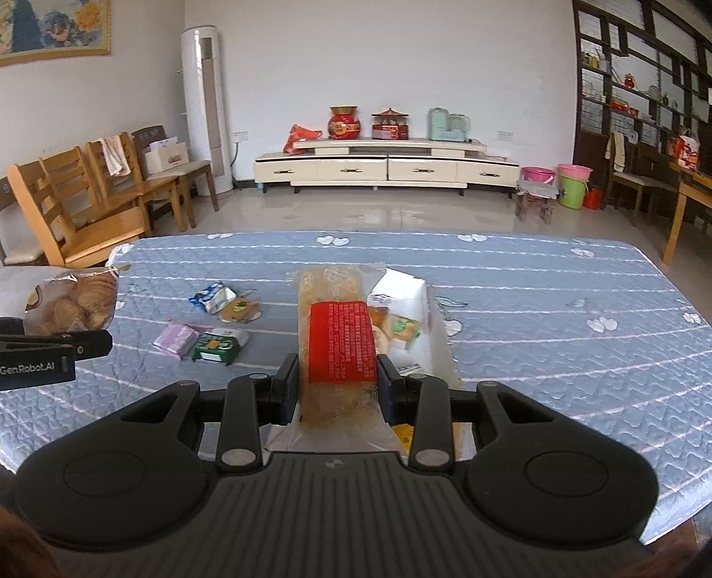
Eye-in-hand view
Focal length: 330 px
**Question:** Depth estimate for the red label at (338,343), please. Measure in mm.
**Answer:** 131

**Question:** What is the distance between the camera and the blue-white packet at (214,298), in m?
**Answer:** 0.471

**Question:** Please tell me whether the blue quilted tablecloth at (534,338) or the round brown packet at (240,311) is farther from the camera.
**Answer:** round brown packet

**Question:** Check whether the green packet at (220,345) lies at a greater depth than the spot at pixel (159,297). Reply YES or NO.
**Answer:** NO

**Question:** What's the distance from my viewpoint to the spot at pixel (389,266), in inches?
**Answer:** 22.5

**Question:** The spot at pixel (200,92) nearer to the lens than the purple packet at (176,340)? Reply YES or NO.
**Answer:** NO

